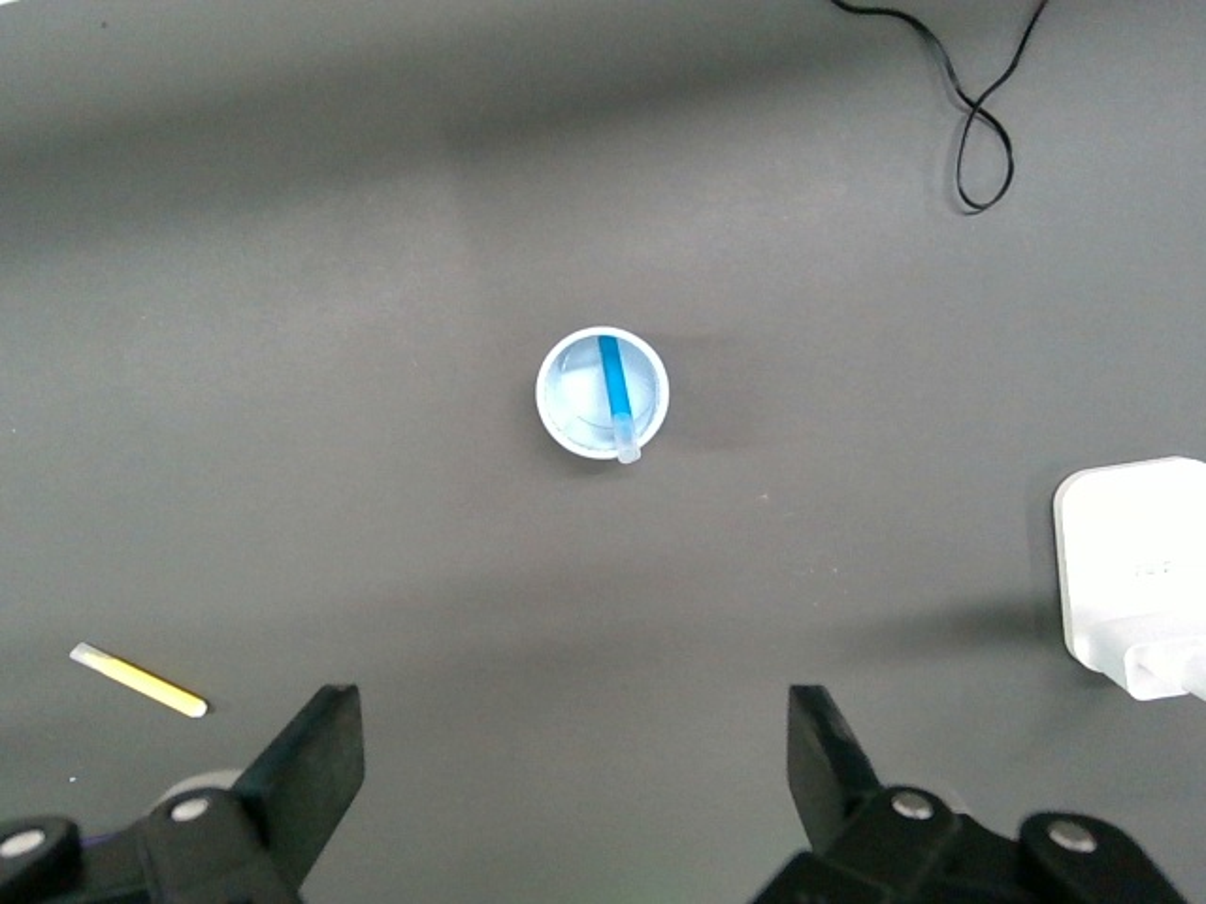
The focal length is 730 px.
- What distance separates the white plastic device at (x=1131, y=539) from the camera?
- 56.9 cm
